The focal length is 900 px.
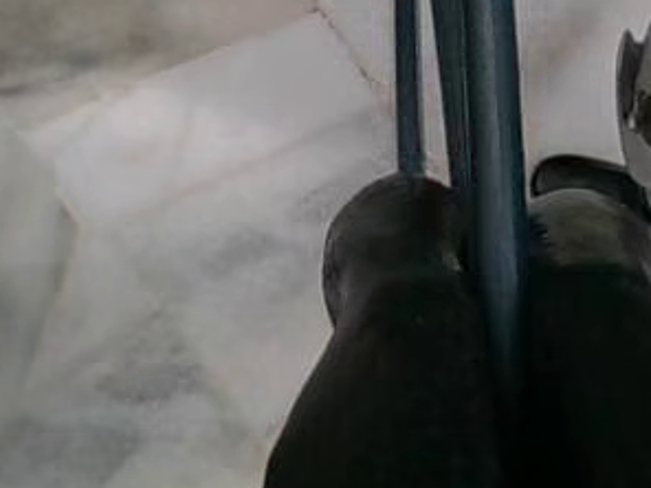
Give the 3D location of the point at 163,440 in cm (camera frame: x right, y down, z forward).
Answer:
(-14.3, 17.6, 83.3)

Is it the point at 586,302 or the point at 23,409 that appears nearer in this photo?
the point at 586,302

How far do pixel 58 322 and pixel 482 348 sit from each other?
2.715 ft

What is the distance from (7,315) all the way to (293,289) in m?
0.262

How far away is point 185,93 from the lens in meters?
0.875

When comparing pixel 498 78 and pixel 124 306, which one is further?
pixel 124 306

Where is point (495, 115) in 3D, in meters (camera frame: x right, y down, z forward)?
(0.015, -0.011, 0.078)

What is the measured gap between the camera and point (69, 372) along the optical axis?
2.776 feet

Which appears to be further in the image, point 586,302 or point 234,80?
point 234,80

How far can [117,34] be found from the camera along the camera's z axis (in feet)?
2.912

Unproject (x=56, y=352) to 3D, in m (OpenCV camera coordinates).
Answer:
(-0.243, 0.098, 0.849)

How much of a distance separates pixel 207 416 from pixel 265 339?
0.085 meters

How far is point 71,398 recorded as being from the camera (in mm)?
843

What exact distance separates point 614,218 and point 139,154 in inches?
32.32

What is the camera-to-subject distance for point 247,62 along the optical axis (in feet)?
2.872

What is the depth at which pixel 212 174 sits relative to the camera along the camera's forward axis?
862 mm

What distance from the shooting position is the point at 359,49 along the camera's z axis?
0.870m

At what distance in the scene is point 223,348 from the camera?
2.755 ft

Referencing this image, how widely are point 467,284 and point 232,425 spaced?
0.780 m

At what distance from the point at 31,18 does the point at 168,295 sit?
309mm

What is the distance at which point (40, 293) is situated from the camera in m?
0.857
